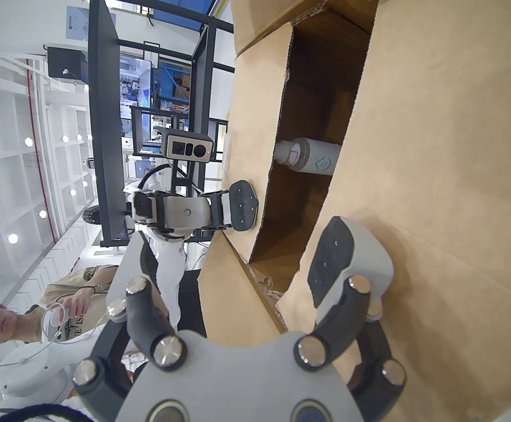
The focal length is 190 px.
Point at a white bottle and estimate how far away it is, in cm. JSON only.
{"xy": [304, 154], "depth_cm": 20.5}
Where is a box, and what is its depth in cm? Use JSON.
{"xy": [423, 170], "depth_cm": 7.5}
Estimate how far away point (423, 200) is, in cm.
7.7
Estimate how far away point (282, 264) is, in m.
0.23
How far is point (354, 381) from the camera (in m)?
0.07
